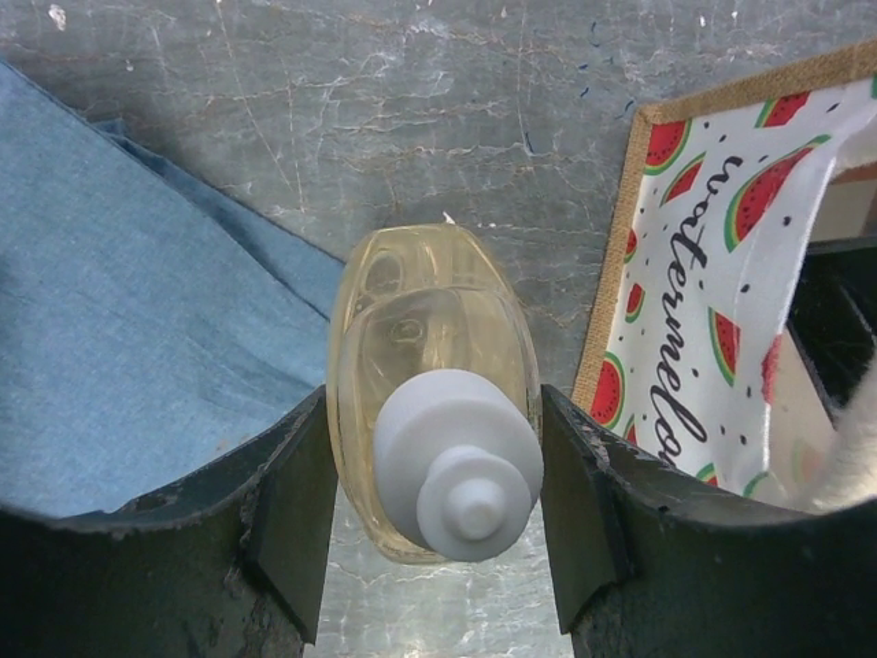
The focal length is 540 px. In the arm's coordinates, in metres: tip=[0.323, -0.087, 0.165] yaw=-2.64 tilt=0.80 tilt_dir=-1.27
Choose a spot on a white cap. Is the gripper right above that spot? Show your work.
White cap: pixel (458, 453)
Going straight down, the gripper lands at: (438, 397)
Gap right in the image ≈ -0.006 m (measured in the arm's xy plane; from this camera angle, the point appears right of the landing spot)
Gap up in the image ≈ 0.000 m
Image right, in the arm's axes = (cos(yaw), sin(yaw)) = (cos(-2.64), sin(-2.64)) = (-0.877, -0.481)
Image up, in the arm's axes = (-sin(yaw), cos(yaw)) = (0.481, -0.877)
Move = gap right * image right + gap up * image up = -0.006 * (-0.877, -0.481) + 0.000 * (0.481, -0.877) = (0.005, 0.003) m
New position = tip + move = (0.323, -0.087) + (0.005, 0.003) = (0.328, -0.084) m
Length of the move = sqrt(0.005^2 + 0.003^2) = 0.006 m
Lined up (within 0.02 m)? 0.006 < 0.02, so yes
